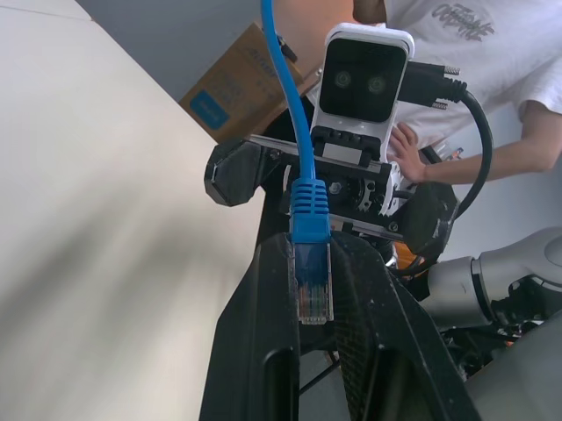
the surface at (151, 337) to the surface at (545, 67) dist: 0.959m
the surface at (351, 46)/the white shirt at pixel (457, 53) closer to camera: The surface at (351, 46)
